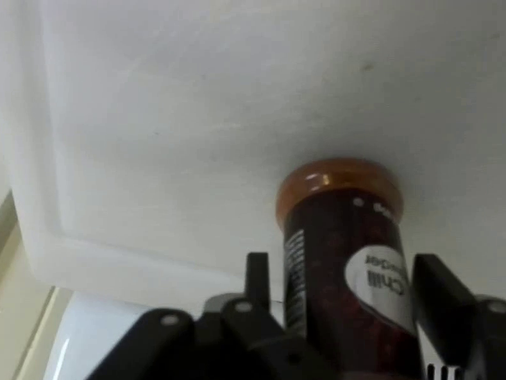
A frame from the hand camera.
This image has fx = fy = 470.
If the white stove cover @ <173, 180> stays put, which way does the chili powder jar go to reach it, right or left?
Left
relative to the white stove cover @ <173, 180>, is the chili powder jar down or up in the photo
Down
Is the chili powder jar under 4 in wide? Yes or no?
Yes
